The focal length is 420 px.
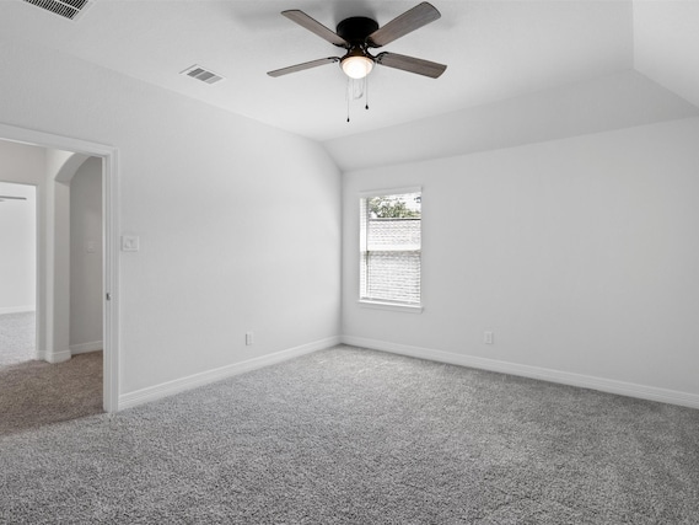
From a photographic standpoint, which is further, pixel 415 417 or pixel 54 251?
pixel 54 251

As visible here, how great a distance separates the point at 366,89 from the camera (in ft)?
12.0

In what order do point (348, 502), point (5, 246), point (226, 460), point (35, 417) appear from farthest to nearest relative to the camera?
point (5, 246)
point (35, 417)
point (226, 460)
point (348, 502)

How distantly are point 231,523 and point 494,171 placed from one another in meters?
3.97

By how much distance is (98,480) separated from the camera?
2.26m

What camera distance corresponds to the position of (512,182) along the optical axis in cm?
439

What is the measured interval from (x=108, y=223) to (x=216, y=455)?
2.00m

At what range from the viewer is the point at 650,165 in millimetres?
3680

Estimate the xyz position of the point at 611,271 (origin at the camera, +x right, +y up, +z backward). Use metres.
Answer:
(2.36, -0.08, -3.86)

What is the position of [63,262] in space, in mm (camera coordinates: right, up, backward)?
(-3384, -1, -4802)

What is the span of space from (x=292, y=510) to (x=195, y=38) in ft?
9.54

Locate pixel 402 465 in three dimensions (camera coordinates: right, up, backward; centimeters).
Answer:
(31, -120, -248)

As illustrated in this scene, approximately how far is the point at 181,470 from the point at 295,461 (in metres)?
0.66

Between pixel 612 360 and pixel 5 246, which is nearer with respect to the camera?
pixel 612 360

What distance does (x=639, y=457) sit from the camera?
263 centimetres

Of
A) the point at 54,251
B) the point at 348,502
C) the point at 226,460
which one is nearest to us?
the point at 348,502

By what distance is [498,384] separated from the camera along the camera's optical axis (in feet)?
13.3

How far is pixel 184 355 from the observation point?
3.79 metres

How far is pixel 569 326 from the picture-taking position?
408 cm

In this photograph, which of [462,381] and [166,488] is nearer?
[166,488]

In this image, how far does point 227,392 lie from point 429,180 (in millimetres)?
3209

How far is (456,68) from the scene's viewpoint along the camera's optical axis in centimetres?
323

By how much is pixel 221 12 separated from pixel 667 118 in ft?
11.8
